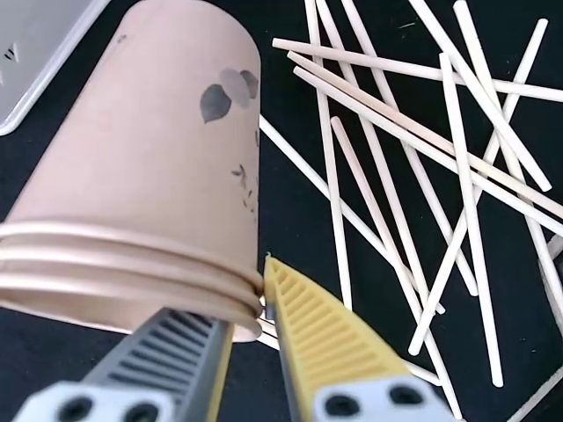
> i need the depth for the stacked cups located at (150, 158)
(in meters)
around 0.10m
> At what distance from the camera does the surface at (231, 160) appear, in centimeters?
around 12cm
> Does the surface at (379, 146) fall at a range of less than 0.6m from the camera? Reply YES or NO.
YES
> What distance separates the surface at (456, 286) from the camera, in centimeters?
around 24cm
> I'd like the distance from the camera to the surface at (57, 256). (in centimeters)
around 8cm
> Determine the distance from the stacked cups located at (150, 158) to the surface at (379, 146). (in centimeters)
around 15cm
